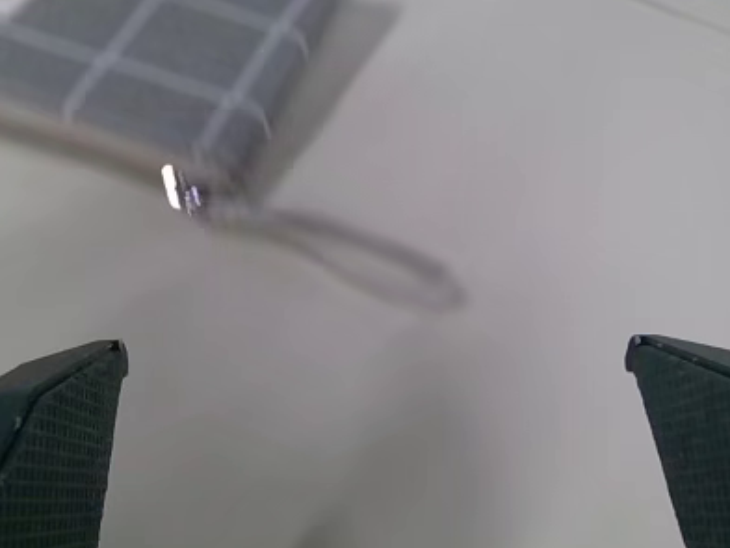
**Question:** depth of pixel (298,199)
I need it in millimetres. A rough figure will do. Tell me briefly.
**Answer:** It's about 190 mm away.

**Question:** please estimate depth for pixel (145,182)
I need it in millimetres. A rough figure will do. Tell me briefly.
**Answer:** The camera is 189 mm from pixel (145,182).

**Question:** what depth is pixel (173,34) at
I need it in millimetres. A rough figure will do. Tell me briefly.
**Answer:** Roughly 213 mm from the viewpoint.

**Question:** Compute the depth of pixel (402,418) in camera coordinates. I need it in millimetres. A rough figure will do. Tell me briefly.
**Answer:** Approximately 148 mm.

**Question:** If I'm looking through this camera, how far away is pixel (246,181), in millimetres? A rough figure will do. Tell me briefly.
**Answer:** 194 mm, roughly.

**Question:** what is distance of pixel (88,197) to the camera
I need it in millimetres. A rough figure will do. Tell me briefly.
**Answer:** The depth is 183 mm.

